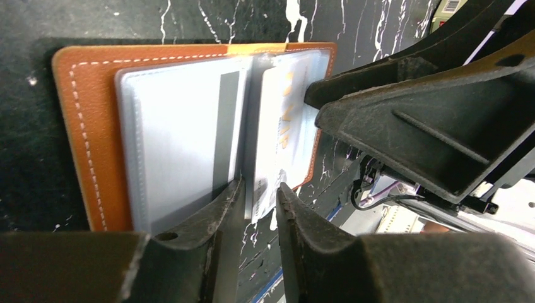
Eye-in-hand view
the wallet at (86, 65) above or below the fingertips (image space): Above.
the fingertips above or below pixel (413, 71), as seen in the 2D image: Below.
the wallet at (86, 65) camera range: 3 in.
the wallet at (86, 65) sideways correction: Left: 2 in.
